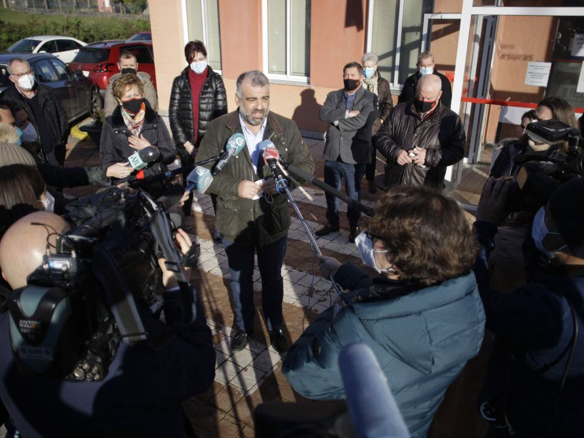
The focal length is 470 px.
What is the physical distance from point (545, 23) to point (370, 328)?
8160 millimetres

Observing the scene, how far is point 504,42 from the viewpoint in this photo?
26.9 ft

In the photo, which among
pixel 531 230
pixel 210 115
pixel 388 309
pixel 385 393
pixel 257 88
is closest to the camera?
pixel 385 393

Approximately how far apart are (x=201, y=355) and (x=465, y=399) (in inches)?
92.1

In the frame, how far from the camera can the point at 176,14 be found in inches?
445

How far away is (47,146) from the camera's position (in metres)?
6.04

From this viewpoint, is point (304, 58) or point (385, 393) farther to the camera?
point (304, 58)

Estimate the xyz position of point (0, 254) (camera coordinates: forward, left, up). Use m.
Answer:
(1.58, 1.00, -0.12)

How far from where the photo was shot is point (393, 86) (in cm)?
886

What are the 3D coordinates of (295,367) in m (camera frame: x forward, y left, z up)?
(1.72, -0.01, -0.55)

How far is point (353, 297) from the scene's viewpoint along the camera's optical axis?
1771mm

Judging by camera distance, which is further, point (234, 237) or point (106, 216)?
point (234, 237)

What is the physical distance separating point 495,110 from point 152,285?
323 inches

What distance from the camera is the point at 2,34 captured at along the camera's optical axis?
24.6 meters

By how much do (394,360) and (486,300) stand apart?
0.60 m

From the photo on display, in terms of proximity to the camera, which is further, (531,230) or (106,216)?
(531,230)

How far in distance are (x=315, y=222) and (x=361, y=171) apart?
0.94 m

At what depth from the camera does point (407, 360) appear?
5.08ft

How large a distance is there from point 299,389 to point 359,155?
3.98 m

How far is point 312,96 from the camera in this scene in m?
9.60

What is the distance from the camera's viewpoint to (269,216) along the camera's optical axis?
11.0 ft

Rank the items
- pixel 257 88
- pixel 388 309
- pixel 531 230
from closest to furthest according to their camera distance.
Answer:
pixel 388 309
pixel 531 230
pixel 257 88

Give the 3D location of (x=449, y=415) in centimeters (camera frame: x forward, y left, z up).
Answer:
(318, -107, -133)
